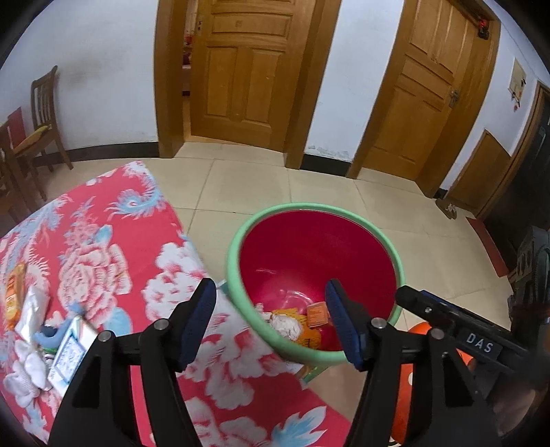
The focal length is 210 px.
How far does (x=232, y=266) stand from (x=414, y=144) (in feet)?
6.20

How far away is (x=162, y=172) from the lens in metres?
1.19

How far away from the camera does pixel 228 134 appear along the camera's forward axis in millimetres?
1499

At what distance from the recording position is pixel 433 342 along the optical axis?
56 millimetres

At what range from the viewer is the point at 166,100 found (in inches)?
39.05

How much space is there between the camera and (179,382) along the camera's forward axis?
133 mm

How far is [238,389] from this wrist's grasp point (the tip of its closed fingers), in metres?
0.11

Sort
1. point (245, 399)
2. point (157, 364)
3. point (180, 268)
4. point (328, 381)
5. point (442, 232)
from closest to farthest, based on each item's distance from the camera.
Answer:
1. point (157, 364)
2. point (245, 399)
3. point (180, 268)
4. point (328, 381)
5. point (442, 232)

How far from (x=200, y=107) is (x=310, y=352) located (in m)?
1.68

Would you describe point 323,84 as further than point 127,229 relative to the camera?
Yes

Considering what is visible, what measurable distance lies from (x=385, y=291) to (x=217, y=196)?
39.25 inches

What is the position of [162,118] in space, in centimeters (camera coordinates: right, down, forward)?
(-70.5, -69.1, 107.3)

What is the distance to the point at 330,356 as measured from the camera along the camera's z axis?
0.597 feet

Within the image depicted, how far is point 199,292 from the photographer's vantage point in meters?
0.10

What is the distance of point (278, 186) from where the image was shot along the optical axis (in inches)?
49.37

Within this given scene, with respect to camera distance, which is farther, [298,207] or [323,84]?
[323,84]

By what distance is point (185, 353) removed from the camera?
2.59 inches

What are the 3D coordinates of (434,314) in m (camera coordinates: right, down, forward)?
(0.126, 0.068, 0.120)

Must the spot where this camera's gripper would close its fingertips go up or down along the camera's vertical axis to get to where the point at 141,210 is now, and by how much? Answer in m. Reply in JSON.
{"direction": "up", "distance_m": 0.059}

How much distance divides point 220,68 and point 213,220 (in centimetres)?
107.9

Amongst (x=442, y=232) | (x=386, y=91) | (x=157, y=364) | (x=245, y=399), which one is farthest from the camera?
(x=442, y=232)

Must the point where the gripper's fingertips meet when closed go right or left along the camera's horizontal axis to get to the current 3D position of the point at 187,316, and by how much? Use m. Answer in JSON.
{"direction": "left", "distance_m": 0.036}

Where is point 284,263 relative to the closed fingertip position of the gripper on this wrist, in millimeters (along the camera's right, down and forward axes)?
(23, 39, 303)

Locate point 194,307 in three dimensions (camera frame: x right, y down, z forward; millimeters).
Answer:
(-36, 36, 86)

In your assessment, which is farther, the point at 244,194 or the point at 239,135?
the point at 239,135

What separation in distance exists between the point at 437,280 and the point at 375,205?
650 mm

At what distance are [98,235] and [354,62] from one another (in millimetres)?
1324
